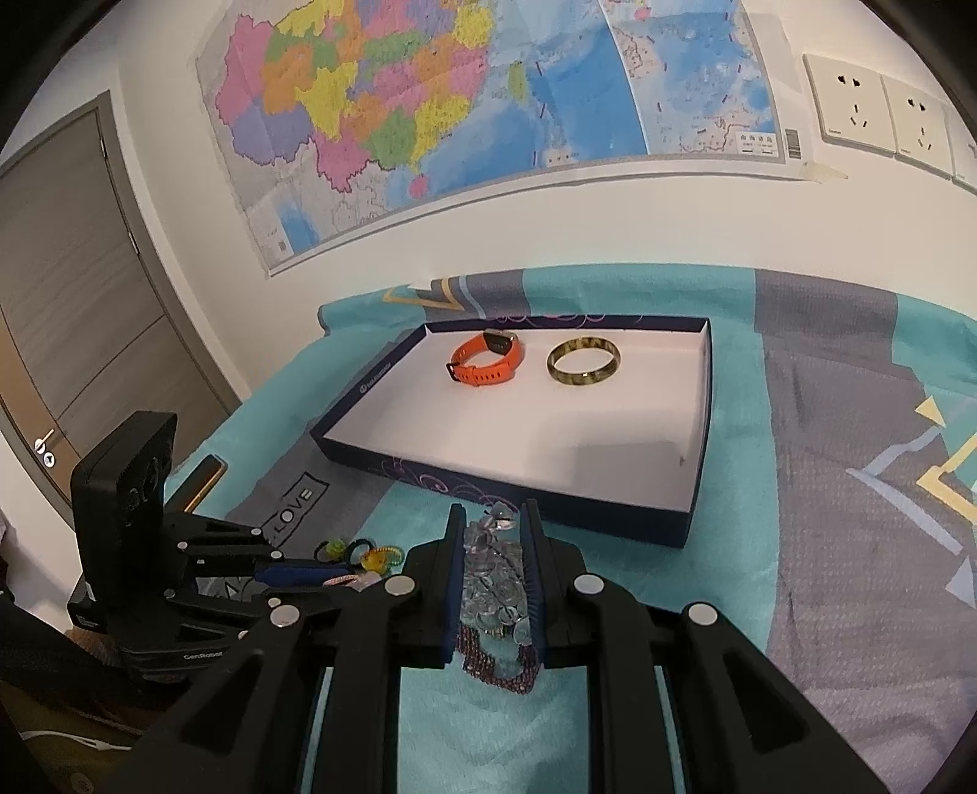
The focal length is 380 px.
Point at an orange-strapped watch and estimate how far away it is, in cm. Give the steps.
Position in the image: (504, 342)
Opposite edges: (453, 379), (520, 342)
Size in the image = √((520 − 453)² + (379 − 342)²) = 77 px
True size ≈ 6.8 cm
Depth = focal length × true size / size in the image = 380 × 6.8 / 77 = 33.6 cm
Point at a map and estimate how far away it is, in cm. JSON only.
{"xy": [351, 114], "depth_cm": 34.8}
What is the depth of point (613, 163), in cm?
28.2
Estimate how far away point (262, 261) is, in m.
0.67
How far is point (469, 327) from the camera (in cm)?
38.1
